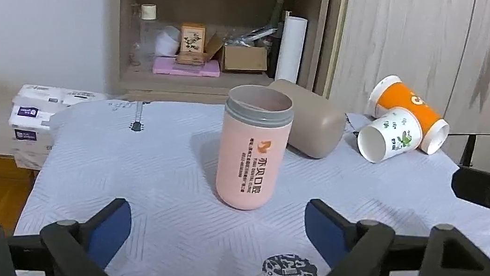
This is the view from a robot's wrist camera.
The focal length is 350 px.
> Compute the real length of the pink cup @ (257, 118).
approximately 12.0cm
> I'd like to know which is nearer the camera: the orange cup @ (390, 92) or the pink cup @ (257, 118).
the pink cup
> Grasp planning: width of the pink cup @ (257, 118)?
approximately 5.8cm
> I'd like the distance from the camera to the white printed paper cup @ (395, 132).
approximately 42.6cm
